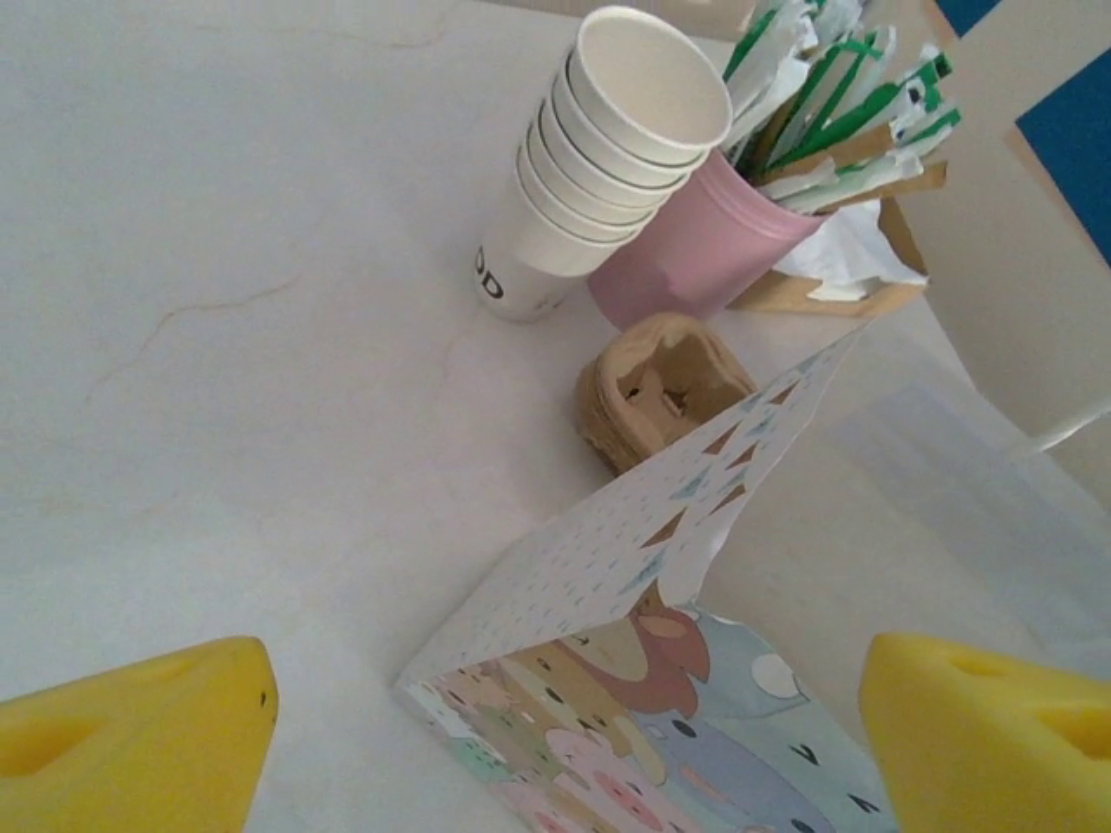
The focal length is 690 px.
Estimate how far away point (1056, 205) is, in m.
0.669
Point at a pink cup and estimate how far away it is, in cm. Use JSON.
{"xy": [719, 233], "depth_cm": 41.7}
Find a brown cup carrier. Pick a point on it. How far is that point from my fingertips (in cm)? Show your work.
Where the fingertips would meet: at (567, 669), depth ≈ 9.4 cm
Brown cup carrier: at (665, 377), depth ≈ 45.9 cm
Ahead = object depth - fingertip depth = 45.9 - 9.4 = 36.5 cm
Right of the fingertips ≈ 7.2 cm
Down from the fingertips ≈ -6.0 cm
Total distance = √(ahead² + right² + down²) = √(36.5² + 7.2² + (-6.0)²) = 37.7 cm
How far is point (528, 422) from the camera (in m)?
0.446
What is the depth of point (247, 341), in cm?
38.7
